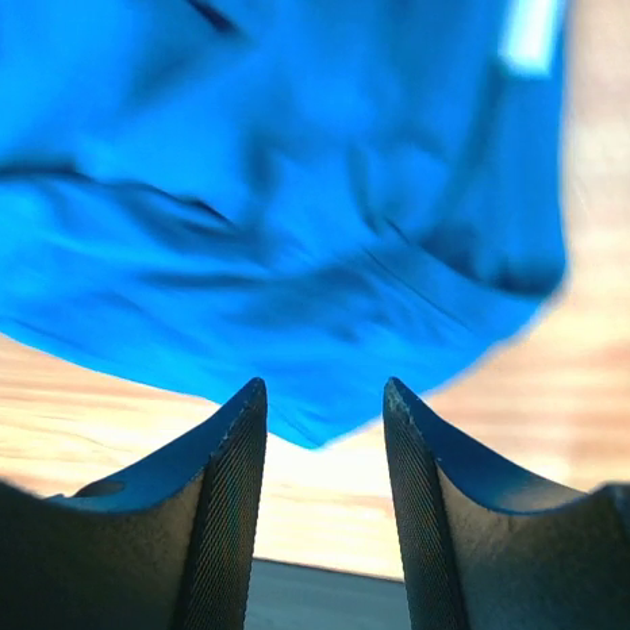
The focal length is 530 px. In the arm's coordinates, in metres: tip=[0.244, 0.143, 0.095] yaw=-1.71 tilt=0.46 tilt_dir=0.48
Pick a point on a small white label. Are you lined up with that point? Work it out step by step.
Small white label: pixel (531, 27)
Going straight down, the gripper lands at: (380, 284)
Error right in the image: about 0.045 m
Error up in the image: about 0.093 m
Image right, in the arm's axes = (cos(yaw), sin(yaw)) = (cos(-1.71), sin(-1.71)) = (-0.139, -0.990)
Image up, in the arm's axes = (-sin(yaw), cos(yaw)) = (0.990, -0.139)
Move = error right * image right + error up * image up = 0.045 * (-0.139, -0.990) + 0.093 * (0.990, -0.139) = (0.086, -0.057) m
New position = tip + move = (0.244, 0.143) + (0.086, -0.057) = (0.330, 0.086) m
Length of the move = sqrt(0.086^2 + (-0.057)^2) = 0.103 m
Lined up (within 0.02 m)? 0.103 >= 0.02, so no
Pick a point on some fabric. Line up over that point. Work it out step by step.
Fabric: pixel (187, 196)
Going straight down, the gripper lands at: (380, 284)
Error right in the image: about -0.085 m
Error up in the image: about 0.030 m
Image right, in the arm's axes = (cos(yaw), sin(yaw)) = (cos(-1.71), sin(-1.71)) = (-0.139, -0.990)
Image up, in the arm's axes = (-sin(yaw), cos(yaw)) = (0.990, -0.139)
Move = error right * image right + error up * image up = -0.085 * (-0.139, -0.990) + 0.030 * (0.990, -0.139) = (0.042, 0.080) m
New position = tip + move = (0.244, 0.143) + (0.042, 0.080) = (0.286, 0.223) m
Length of the move = sqrt(0.042^2 + 0.080^2) = 0.090 m
Lined up already (within 0.02 m)? 0.090 >= 0.02, so no
